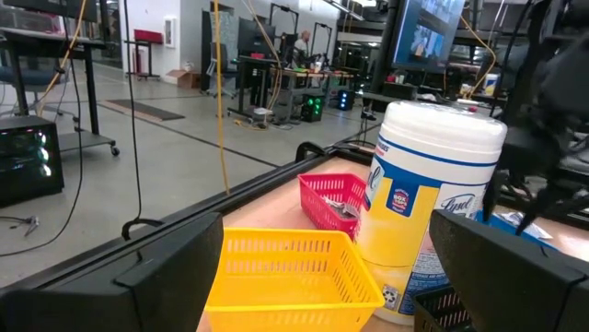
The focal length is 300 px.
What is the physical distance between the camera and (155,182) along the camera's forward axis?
6.373 feet

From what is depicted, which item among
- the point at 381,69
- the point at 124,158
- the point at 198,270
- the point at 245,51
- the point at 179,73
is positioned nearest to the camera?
the point at 198,270

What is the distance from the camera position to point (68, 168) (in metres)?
2.046

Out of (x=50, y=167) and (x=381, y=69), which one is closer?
(x=381, y=69)

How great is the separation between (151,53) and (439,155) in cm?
544.7

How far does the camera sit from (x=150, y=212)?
1625 mm

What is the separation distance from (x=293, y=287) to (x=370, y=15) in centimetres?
481.7

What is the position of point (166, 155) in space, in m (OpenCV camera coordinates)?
(-1.060, -0.112, 2.404)

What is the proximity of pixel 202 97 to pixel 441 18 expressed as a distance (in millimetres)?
4068

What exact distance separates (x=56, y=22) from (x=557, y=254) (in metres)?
2.800

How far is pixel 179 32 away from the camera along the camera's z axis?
14.546ft

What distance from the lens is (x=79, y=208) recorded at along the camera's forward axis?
1628 mm

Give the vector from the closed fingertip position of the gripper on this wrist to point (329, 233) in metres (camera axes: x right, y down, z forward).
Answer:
(0.028, 0.055, 0.234)

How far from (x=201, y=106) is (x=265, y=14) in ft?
5.316

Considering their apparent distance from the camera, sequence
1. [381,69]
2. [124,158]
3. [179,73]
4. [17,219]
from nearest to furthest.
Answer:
[381,69], [17,219], [124,158], [179,73]

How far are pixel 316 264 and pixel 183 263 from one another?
291mm

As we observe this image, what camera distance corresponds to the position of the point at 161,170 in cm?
213.2

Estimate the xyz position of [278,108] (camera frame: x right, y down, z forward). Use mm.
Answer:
(-247, -802, 3937)

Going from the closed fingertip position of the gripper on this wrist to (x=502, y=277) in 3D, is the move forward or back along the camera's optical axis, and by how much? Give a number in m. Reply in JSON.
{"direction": "back", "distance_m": 0.037}

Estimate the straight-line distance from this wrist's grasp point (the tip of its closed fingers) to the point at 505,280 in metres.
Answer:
0.056

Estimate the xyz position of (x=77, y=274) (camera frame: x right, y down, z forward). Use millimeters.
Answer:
(-226, 108, 303)

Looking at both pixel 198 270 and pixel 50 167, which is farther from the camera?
pixel 50 167

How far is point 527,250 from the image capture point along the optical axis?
7.1cm

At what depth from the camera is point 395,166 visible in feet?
0.867

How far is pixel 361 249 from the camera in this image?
313 mm

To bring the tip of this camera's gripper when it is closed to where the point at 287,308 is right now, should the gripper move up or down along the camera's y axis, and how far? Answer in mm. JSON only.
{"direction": "down", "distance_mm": 93}

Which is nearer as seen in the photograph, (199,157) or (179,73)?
(199,157)
